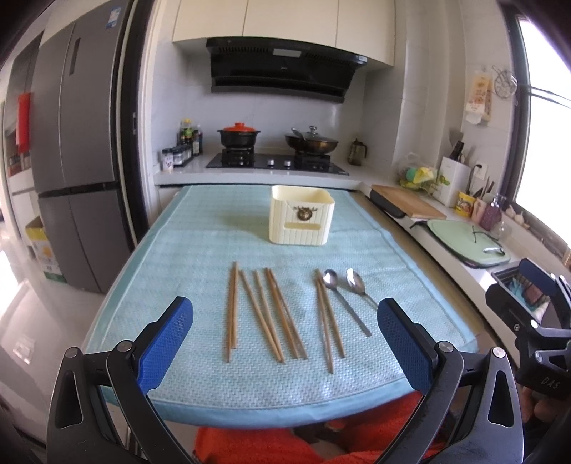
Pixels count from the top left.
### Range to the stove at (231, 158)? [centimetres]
The stove at (231, 158) sits about 111.8 centimetres away.

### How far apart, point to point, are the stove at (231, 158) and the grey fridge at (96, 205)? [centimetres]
approx 79.0 centimetres

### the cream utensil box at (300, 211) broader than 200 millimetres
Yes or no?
no

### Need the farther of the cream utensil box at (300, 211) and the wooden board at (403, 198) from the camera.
The wooden board is further.

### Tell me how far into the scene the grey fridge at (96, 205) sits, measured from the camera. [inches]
Approximately 32.5 inches.

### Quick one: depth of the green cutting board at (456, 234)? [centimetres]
57.8 centimetres from the camera.

